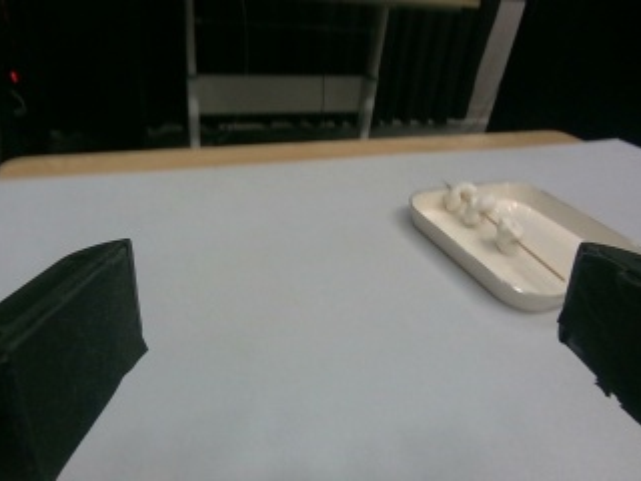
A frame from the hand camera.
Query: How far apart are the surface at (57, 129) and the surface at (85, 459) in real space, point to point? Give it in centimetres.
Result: Somewhere around 193.9 cm.
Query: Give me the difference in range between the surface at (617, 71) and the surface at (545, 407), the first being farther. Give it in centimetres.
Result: By about 81.7 cm.
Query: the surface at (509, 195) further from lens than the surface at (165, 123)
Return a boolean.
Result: False
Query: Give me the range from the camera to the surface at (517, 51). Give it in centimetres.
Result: Maybe 137.6 cm.
